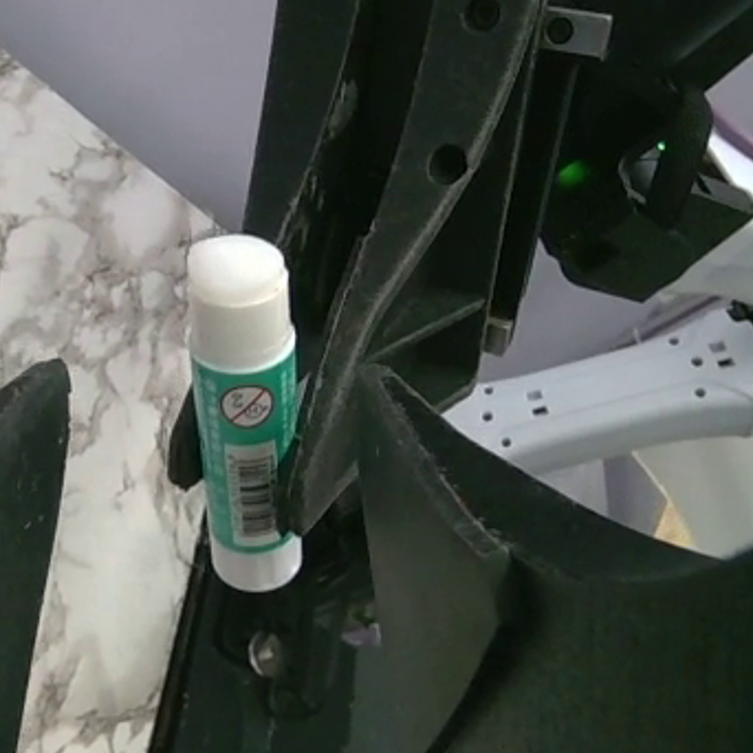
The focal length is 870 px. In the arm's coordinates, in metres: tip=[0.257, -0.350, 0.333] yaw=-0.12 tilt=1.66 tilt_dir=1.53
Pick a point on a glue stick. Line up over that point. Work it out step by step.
Glue stick: at (247, 419)
Going straight down, the gripper lands at: (210, 384)
Error right in the image ≈ 0.013 m
Error up in the image ≈ 0.002 m
Image right, in the arm's axes = (cos(yaw), sin(yaw)) = (cos(-0.12), sin(-0.12)) = (0.993, -0.120)
Image up, in the arm's axes = (-sin(yaw), cos(yaw)) = (0.120, 0.993)
Move = error right × image right + error up × image up = 0.013 × (0.993, -0.120) + 0.002 × (0.120, 0.993) = (0.013, 0.000) m
New position = tip + move = (0.257, -0.350) + (0.013, 0.000) = (0.270, -0.350) m
Length of the move = √(0.013² + 0.000²) = 0.013 m
Lined up already (within 0.02 m)? 0.013 < 0.02, so yes
